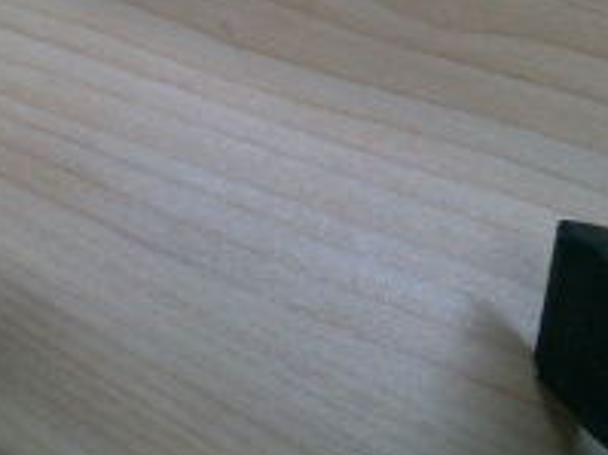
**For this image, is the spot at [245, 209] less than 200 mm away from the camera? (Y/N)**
Y

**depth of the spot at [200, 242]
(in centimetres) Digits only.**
11

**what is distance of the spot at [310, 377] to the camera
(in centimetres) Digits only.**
10

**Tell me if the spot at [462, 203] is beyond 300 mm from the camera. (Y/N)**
N

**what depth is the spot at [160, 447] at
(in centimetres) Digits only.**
9

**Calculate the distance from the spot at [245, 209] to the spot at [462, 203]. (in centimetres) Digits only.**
4

